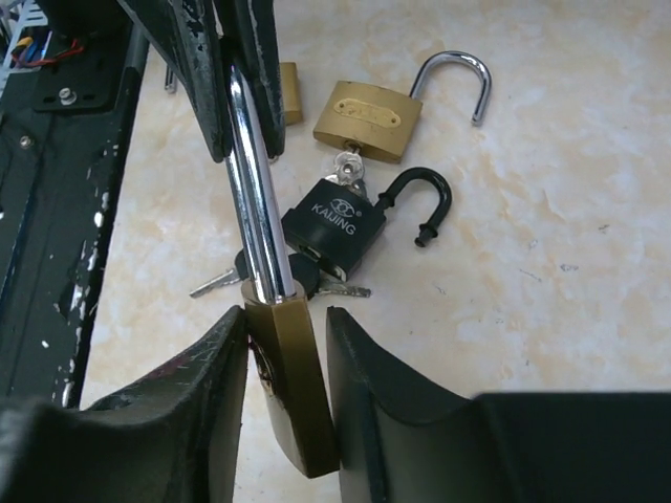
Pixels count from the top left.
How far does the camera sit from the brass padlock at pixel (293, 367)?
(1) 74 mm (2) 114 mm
2
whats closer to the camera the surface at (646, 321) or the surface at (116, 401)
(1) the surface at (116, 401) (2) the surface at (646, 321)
1
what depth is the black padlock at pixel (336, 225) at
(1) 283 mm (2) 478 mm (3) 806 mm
1
